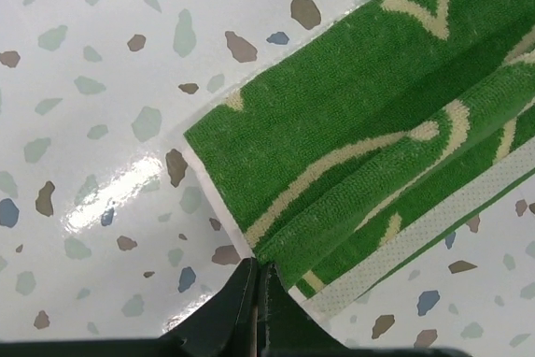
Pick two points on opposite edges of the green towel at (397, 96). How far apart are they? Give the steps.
Real size: about 11.8 cm
Edges: (343, 18), (461, 186)
Apparent size = sqrt((461 - 343)^2 + (186 - 18)^2) = 205 px
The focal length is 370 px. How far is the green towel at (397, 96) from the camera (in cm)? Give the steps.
Distance from the camera = focal length * real size / apparent size = 370 * 11.8 / 205 = 21.3 cm
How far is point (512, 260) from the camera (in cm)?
23.0
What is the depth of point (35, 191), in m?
0.20
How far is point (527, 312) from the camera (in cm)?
23.6
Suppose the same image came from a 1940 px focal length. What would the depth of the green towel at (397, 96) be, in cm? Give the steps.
Distance from the camera = focal length * real size / apparent size = 1940 * 11.8 / 205 = 111.7 cm
